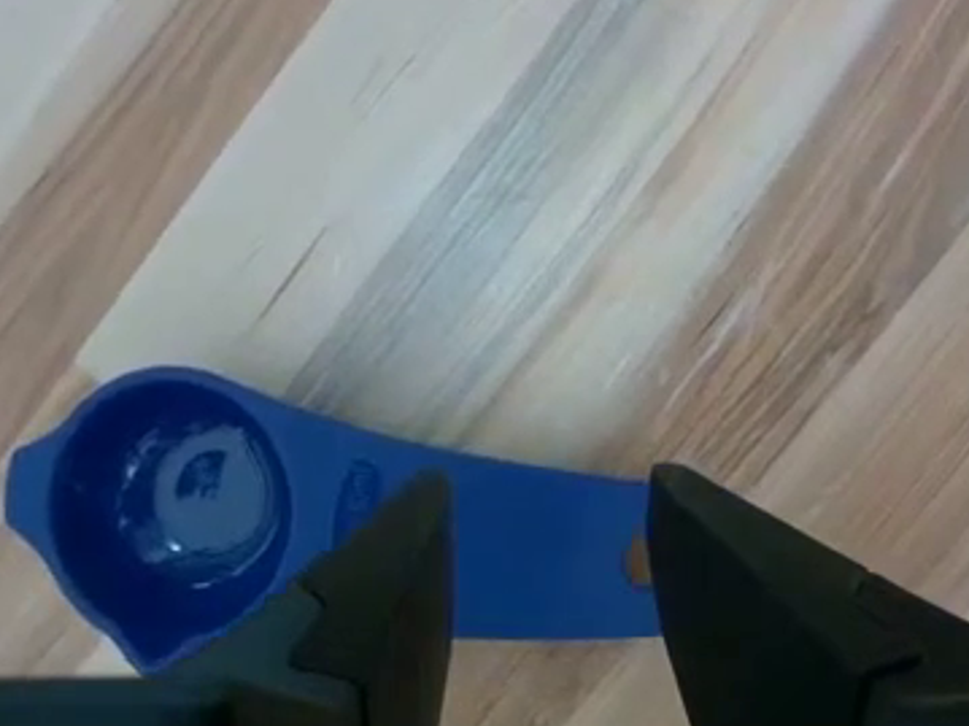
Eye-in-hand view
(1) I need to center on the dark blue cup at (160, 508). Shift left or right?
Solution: Left.
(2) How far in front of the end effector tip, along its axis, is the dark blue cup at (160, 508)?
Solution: 63 mm.
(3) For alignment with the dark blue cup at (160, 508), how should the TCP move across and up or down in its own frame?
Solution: 74 mm to the left / 37 mm down.
